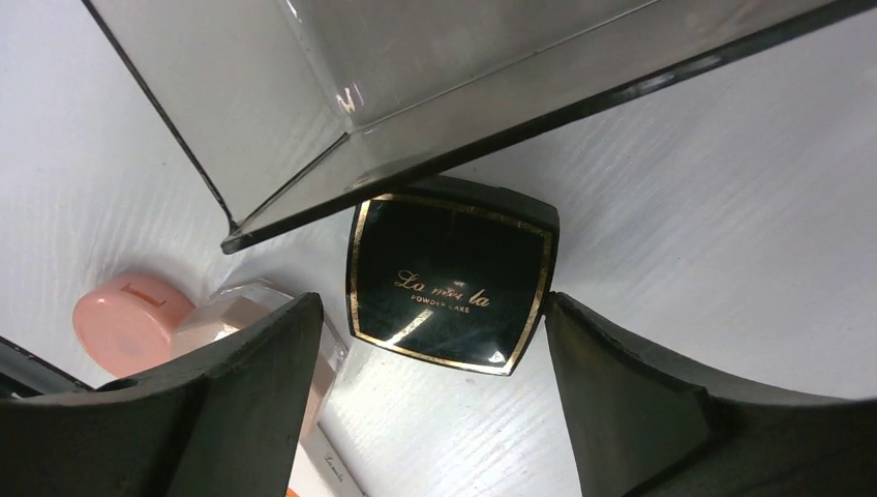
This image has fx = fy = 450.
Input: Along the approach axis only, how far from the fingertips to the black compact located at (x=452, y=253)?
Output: 7 mm.
